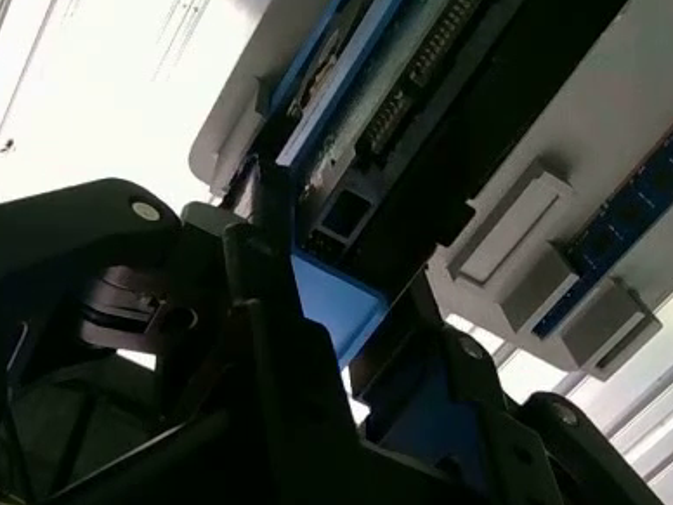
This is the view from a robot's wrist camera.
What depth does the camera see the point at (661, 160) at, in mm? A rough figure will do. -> I'd estimate 273 mm.
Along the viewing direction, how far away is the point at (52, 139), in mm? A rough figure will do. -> 269 mm or so.
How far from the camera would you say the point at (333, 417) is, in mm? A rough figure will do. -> Somewhere near 81 mm.
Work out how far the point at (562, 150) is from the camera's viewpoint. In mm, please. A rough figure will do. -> I'd estimate 276 mm.
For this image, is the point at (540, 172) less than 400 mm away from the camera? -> yes
